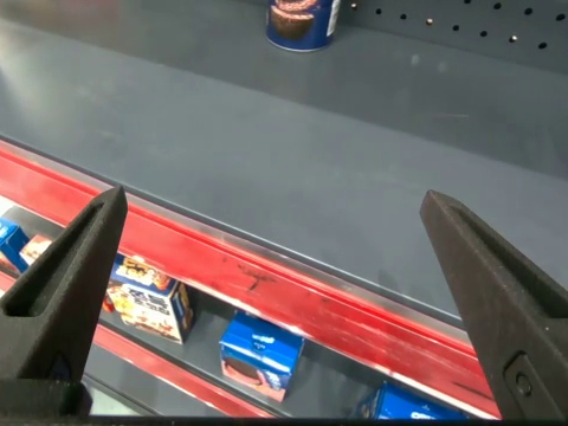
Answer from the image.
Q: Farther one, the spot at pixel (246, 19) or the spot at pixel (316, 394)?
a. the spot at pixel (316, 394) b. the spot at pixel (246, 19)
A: a
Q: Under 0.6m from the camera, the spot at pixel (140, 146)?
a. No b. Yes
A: b
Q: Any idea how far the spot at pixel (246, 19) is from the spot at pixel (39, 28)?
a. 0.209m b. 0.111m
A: a
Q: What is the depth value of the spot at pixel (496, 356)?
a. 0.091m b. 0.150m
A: a
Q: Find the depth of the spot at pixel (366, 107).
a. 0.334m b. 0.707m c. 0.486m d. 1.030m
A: a
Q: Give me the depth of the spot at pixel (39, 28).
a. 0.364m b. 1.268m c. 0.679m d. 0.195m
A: a
